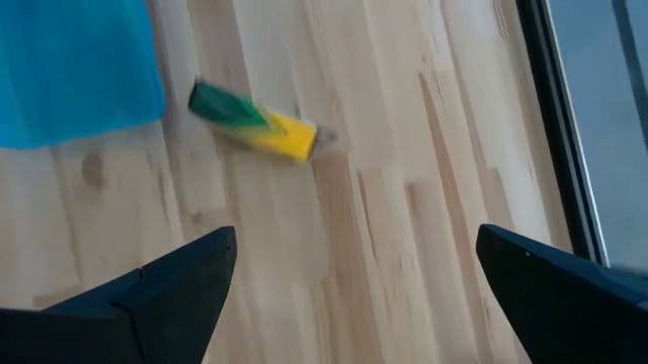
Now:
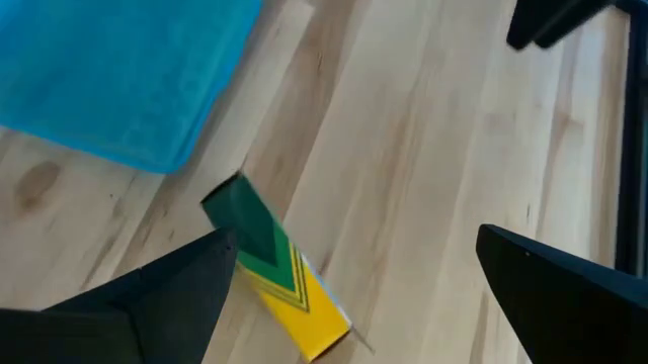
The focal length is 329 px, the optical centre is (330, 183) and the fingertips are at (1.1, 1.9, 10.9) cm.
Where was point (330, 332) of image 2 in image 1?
[306, 138]
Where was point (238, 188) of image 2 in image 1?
[203, 89]
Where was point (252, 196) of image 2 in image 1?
[218, 91]
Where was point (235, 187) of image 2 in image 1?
[201, 90]
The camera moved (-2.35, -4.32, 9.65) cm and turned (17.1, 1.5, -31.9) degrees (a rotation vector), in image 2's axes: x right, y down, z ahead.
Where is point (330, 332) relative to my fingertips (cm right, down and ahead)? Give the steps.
Match in image 1: (306, 138)
Lens distortion: small
Corrected for the turn = (306, 138) rotated by (-17.1, -1.5, 31.9) degrees = (298, 224)
Shift in y = 224 - 332 = -108 px
Pixels from centre = 224 - 183 = 41 px
Depth = (focal length * move down - pixels from centre * move ahead) / shift = (329 * (-4.32) - 41 * 9.65) / (-108) = (-1421.28 - 395.65) / (-108) = -1816.93 / (-108) = 16.8 cm
Right of the camera = (x - centre x) * depth / focal length = (330 - 330) * 16.8 / 329 = 0.0 cm
Down from the camera = (y - centre y) * depth / focal length = (332 - 183) * 16.8 / 329 = 7.6 cm
Offset = (right, down, depth) - fingertips = (0.0, 7.6, 16.8) - (1.1, 1.9, 10.9) = (-1.1, 5.7, 5.9) cm
If I closed now, would that point be between the fingertips? no
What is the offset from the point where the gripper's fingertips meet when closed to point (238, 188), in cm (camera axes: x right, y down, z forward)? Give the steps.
Match in image 1: (203, 89)
Lens distortion: small
Corrected for the turn = (203, 89) rotated by (-17.1, -1.5, 31.9) degrees = (241, 133)
Shift in y = 133 - 188 = -55 px
Pixels from centre = 133 - 183 = -50 px
Depth = (focal length * move down - pixels from centre * move ahead) / shift = (329 * (-4.32) - (-50) * 9.65) / (-55) = (-1421.28 - (-482.5)) / (-55) = -938.78 / (-55) = 17.1 cm
Right of the camera = (x - centre x) * depth / focal length = (238 - 330) * 17.1 / 329 = -4.8 cm
Down from the camera = (y - centre y) * depth / focal length = (188 - 183) * 17.1 / 329 = 0.3 cm
Offset = (right, down, depth) - fingertips = (-4.8, 0.3, 17.1) - (1.1, 1.9, 10.9) = (-5.9, -1.6, 6.2) cm
If I closed now, would that point be between the fingertips? no
